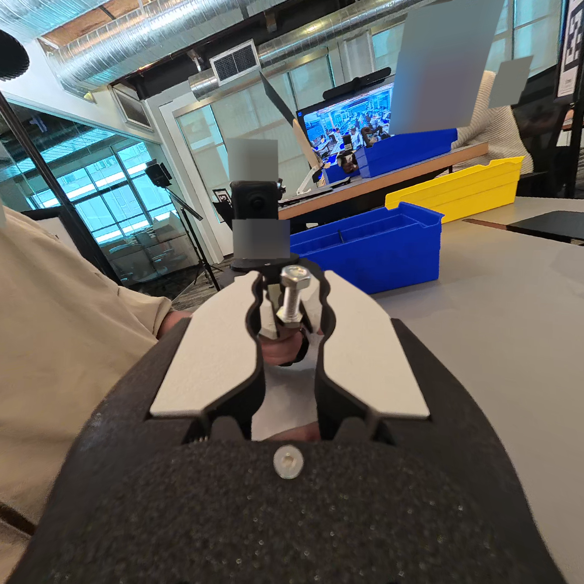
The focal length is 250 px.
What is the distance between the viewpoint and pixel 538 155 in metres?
1.120

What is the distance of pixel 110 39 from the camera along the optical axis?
99.20 inches

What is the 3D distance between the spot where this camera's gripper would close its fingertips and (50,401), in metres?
0.299

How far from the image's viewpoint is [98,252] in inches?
55.10

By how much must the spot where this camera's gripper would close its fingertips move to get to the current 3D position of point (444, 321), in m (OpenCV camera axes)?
(0.189, 0.046, 0.159)

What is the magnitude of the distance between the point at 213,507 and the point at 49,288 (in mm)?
385

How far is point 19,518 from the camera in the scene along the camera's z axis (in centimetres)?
20.2

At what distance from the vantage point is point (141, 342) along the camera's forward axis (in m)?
0.347

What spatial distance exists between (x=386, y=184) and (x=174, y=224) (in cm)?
450.1

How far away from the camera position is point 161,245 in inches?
173.87

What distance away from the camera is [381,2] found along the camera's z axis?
10.957 feet

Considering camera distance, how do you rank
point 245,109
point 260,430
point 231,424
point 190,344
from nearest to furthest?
point 231,424, point 190,344, point 260,430, point 245,109

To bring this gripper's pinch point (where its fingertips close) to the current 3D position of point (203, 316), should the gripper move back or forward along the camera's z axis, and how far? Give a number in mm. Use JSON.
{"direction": "back", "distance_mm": 51}

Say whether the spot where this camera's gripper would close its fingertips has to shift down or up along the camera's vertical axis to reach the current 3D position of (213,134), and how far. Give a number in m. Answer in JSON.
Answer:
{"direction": "up", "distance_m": 2.918}

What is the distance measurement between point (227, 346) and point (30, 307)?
1.110 ft

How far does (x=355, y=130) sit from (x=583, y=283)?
3.976m

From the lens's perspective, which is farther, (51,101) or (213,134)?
(213,134)

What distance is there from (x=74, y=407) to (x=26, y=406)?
0.037m

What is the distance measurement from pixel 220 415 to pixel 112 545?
2.8cm

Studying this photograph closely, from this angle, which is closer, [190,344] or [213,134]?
[190,344]

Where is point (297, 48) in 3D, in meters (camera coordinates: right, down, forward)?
(0.083, -3.583, 3.610)

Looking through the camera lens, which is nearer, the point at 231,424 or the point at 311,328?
the point at 231,424

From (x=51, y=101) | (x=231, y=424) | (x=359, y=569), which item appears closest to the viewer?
(x=359, y=569)

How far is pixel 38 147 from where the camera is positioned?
11.414 feet

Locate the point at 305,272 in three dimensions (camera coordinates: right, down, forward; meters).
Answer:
(0.008, -0.012, 0.148)

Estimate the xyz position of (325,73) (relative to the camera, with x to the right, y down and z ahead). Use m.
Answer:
(0.563, -3.724, 4.181)

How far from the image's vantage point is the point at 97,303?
0.337 metres
